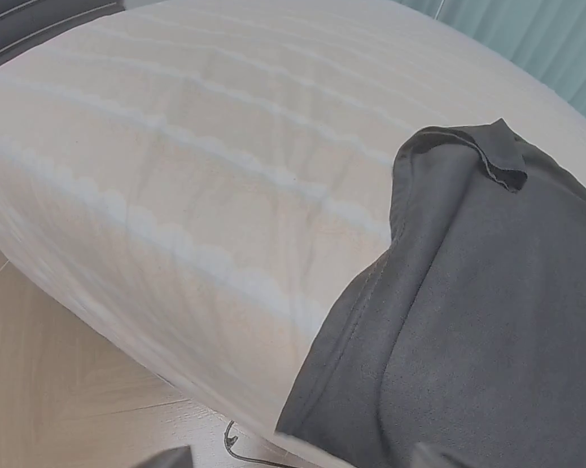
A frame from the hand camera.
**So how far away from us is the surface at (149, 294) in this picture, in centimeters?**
17.2 centimeters.

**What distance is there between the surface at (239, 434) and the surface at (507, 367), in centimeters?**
45.7 centimeters.

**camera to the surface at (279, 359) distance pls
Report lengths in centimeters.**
14.6 centimeters.

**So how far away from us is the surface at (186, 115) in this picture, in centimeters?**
23.1 centimeters.

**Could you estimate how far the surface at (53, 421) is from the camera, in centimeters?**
36.9 centimeters.

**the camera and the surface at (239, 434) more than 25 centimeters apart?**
Yep.

